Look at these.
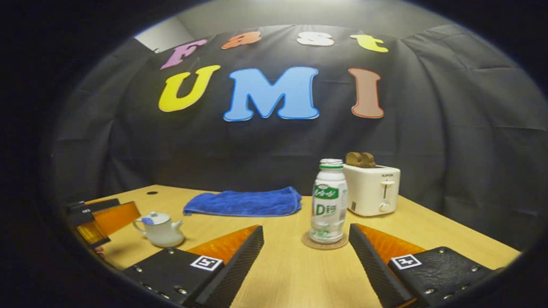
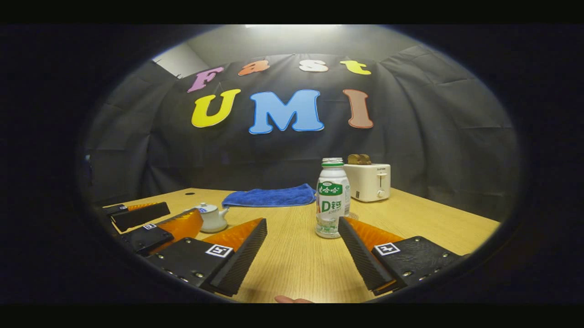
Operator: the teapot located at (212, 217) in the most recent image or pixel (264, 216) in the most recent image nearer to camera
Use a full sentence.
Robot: Of the teapot located at (212, 217) in the most recent image and pixel (264, 216) in the most recent image, nearest the camera position is the teapot located at (212, 217) in the most recent image.
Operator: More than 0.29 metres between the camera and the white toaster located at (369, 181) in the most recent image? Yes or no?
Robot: Yes
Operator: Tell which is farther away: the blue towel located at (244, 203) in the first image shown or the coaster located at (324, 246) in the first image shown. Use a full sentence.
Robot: When the blue towel located at (244, 203) in the first image shown and the coaster located at (324, 246) in the first image shown are compared by camera distance, the farther is the blue towel.
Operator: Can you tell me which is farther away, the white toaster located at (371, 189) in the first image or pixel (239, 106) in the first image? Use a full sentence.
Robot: Of the white toaster located at (371, 189) in the first image and pixel (239, 106) in the first image, the one farther from the camera is pixel (239, 106) in the first image.
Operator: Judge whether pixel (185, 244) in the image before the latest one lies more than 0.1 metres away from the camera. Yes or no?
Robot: Yes
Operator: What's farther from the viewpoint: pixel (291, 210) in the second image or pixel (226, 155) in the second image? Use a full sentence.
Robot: Seen from the camera, of pixel (291, 210) in the second image and pixel (226, 155) in the second image the further one is pixel (226, 155) in the second image.
